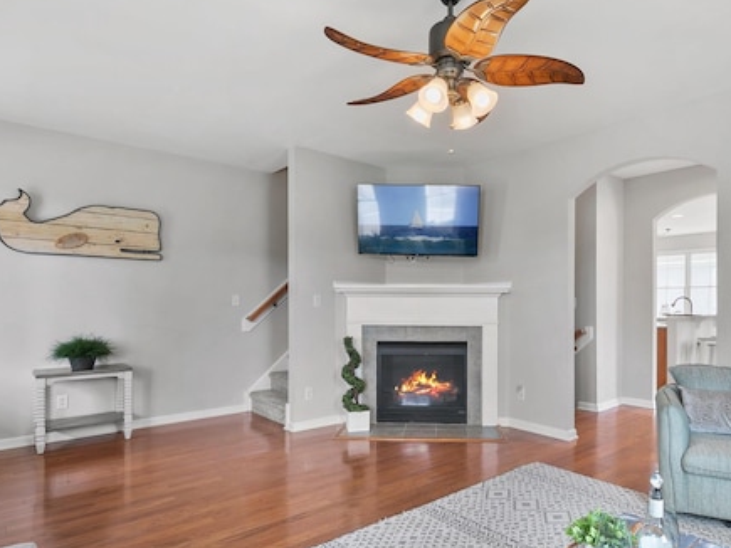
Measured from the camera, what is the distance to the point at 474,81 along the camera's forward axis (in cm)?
224

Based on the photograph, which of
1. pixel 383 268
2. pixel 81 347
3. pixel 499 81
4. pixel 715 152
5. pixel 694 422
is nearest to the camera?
pixel 499 81

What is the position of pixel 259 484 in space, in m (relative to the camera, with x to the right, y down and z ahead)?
(-0.69, 1.41, 3.22)

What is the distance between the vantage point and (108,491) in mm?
3210

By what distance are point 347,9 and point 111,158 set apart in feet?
10.5

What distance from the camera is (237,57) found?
118 inches

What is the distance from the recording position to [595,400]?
5.01 m

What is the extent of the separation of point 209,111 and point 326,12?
1708 millimetres

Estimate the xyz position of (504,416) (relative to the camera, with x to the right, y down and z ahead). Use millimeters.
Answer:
(1382, 1398, 4506)

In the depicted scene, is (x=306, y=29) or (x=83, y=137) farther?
(x=83, y=137)

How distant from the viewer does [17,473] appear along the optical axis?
11.9 feet

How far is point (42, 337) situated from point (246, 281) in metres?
1.84

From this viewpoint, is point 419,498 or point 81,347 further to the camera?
point 81,347

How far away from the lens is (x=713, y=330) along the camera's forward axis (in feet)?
17.7

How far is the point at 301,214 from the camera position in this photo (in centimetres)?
463

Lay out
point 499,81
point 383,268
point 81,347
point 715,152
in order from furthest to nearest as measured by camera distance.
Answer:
1. point 383,268
2. point 81,347
3. point 715,152
4. point 499,81

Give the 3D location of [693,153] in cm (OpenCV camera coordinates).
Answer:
(234, -85, 320)

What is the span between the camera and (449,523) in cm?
250

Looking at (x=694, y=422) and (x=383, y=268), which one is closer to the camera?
(x=694, y=422)

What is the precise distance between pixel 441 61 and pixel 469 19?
0.32 metres

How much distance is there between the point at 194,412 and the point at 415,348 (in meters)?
2.36

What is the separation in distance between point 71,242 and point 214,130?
1.60 meters

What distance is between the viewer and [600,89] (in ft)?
10.2
